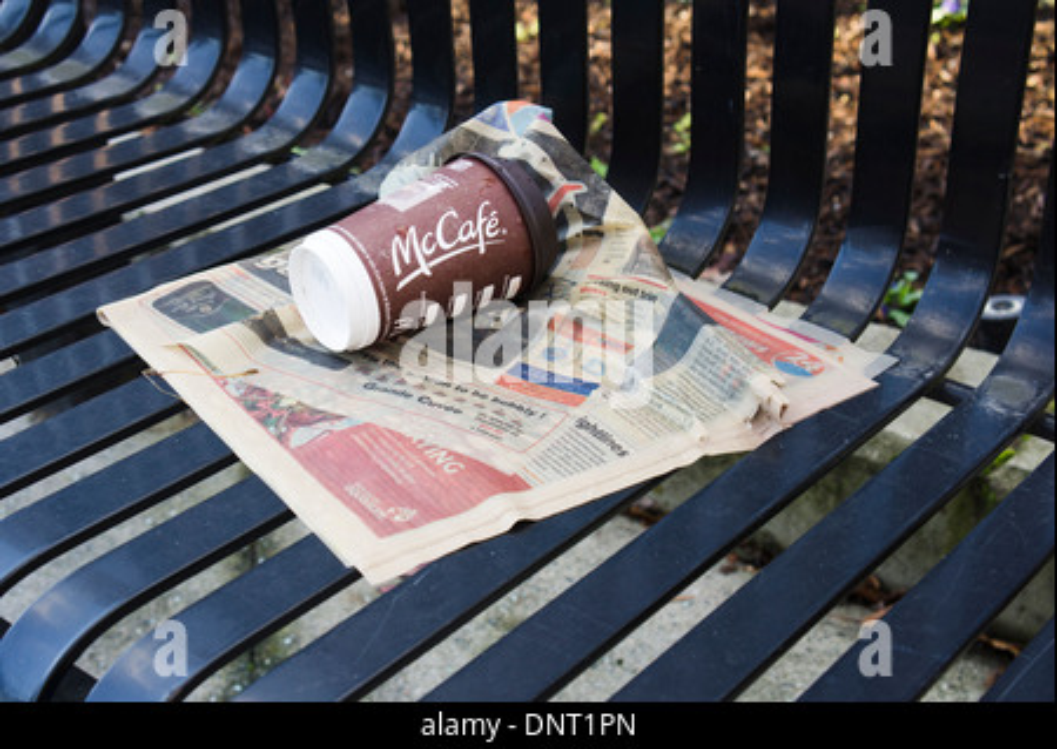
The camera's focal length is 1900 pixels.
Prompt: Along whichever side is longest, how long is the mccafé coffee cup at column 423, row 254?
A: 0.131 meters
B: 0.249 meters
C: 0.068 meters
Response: A

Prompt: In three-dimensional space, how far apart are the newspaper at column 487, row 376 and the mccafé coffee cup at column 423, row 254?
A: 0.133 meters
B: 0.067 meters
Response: B

